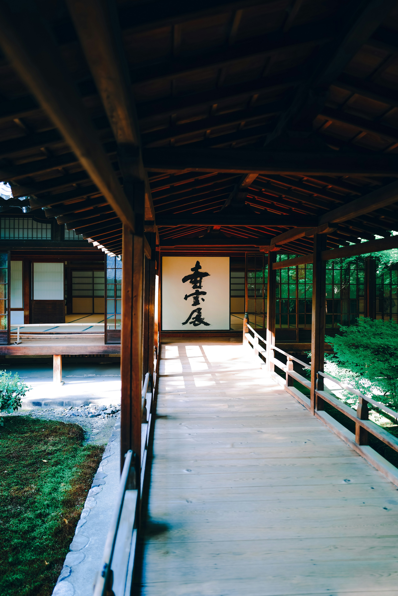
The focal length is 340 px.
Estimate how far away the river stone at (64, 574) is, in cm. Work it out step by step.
Endpoints: (65, 565), (58, 583)
Physical span ≈ 19.0 cm
Apparent span = √((65 − 58)² + (583 − 565)²) = 19 px
Depth = focal length × physical span ÷ apparent span = 340 × 19.0 ÷ 19 = 340.0 cm
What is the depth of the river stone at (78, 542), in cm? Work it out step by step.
Endpoints: (69, 549), (89, 538)
Physical span ≈ 24.9 cm
Apparent span = √((89 − 69)² + (549 − 538)²) = 23 px
Depth = focal length × physical span ÷ apparent span = 340 × 24.9 ÷ 23 = 368.1 cm
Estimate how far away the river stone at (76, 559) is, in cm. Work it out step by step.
Endpoints: (65, 557), (84, 557)
Physical span ≈ 20.5 cm
Apparent span = 84 − 65 = 19 px
Depth = focal length × physical span ÷ apparent span = 340 × 20.5 ÷ 19 = 366.8 cm
